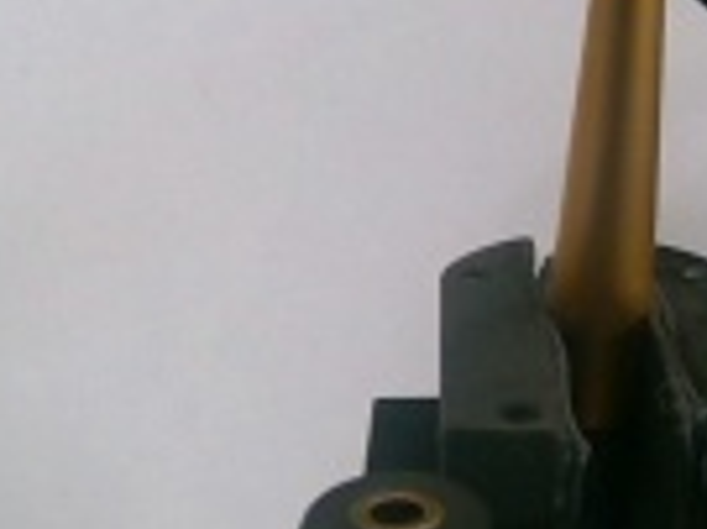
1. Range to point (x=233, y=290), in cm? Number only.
33.0
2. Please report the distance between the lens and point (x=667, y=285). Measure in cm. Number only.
10.1
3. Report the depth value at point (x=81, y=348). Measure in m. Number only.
0.297
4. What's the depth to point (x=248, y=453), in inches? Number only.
11.8
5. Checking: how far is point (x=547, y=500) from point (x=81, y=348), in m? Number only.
0.234
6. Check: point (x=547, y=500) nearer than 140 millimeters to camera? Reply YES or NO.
YES
